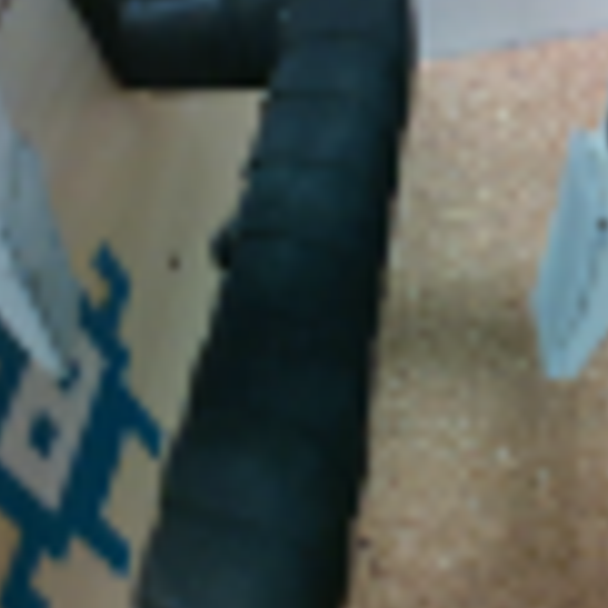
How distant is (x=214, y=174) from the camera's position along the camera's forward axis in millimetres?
310

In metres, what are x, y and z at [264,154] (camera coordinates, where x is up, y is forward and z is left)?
(0.028, 0.196, 0.007)

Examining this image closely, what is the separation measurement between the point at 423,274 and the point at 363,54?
15.7 centimetres

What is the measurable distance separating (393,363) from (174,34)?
14.1cm

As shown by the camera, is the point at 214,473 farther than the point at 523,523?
No

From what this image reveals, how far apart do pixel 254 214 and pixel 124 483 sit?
96 millimetres

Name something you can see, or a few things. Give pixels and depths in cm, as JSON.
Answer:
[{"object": "thick black bar", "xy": [284, 363], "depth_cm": 16.7}]

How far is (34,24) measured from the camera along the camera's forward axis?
9.02 inches

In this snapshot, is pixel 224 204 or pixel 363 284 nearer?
pixel 363 284

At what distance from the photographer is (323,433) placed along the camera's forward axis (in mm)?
161

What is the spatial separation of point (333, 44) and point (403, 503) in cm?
15.4

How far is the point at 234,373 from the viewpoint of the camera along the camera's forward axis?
16.6 cm

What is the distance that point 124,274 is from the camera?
0.26m

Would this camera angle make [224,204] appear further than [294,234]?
Yes

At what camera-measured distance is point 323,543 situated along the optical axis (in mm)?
153

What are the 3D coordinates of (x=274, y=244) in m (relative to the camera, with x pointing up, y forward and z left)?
(0.010, 0.181, 0.005)

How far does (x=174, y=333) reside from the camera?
282 millimetres

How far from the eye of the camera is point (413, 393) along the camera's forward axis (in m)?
0.33
